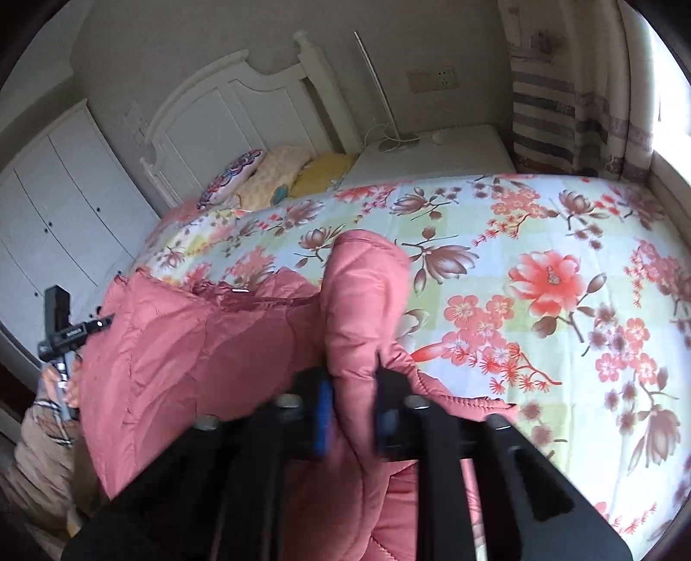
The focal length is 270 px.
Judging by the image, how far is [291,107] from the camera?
0.893 metres

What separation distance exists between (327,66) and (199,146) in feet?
2.704

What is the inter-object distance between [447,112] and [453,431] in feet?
3.314

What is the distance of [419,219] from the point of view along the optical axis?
0.296 metres

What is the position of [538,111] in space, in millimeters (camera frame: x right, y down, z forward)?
(453, -411, 415)

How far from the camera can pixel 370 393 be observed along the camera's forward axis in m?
0.087

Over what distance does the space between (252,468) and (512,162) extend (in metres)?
0.803

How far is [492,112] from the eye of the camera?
0.698 metres

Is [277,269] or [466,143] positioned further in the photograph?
[466,143]

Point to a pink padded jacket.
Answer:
(207, 345)

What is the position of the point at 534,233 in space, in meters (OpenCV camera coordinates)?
(0.181, -0.050, 0.213)

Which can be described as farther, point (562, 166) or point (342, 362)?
point (562, 166)

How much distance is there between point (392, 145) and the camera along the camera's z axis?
0.848 m

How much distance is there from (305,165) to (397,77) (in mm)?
506

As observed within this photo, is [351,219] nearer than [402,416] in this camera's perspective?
No

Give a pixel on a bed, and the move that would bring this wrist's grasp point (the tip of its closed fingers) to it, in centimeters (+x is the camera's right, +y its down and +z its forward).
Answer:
(540, 225), offset (19.2, -9.6, 8.5)

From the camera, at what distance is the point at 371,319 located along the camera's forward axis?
0.111m

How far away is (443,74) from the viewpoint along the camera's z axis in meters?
0.654

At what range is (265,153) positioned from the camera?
1.015 m
